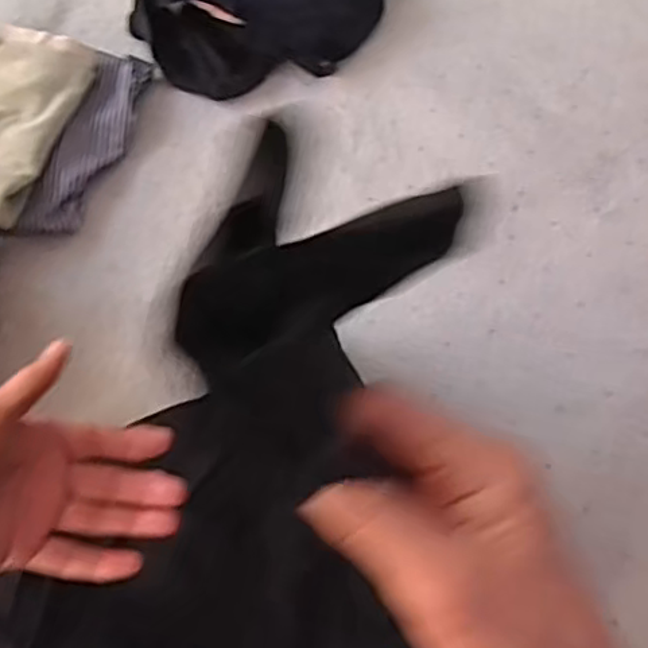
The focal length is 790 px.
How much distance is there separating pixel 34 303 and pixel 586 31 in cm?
49.2

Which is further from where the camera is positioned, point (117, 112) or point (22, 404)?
point (117, 112)

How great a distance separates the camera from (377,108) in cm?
62.0

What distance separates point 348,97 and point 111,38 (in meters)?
0.214

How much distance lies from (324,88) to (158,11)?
0.485 feet

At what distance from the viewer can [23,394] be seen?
403mm

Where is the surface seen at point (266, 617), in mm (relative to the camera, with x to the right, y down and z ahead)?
(-34, 165, 468)

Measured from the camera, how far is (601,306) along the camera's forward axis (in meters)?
0.556

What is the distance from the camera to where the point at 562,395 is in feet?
1.763

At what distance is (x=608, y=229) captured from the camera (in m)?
0.576

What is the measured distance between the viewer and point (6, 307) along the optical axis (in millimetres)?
551

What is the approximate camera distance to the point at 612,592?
497mm

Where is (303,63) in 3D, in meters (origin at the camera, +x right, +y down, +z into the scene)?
(-0.016, -0.213, 0.627)

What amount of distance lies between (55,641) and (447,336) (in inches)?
11.97

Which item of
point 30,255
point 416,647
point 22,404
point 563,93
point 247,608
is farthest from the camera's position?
point 563,93

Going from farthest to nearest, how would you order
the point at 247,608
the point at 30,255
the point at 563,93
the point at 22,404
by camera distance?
1. the point at 563,93
2. the point at 30,255
3. the point at 247,608
4. the point at 22,404

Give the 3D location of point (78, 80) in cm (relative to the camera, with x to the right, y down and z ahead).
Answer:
(-19.0, -18.9, 58.1)

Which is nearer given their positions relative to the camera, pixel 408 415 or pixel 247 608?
pixel 408 415

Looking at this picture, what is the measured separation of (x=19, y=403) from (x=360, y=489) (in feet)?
0.740

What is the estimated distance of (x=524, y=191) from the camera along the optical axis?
58.7 centimetres

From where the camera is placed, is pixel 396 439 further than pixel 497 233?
No

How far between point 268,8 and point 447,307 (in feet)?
0.891

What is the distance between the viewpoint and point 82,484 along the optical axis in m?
0.434
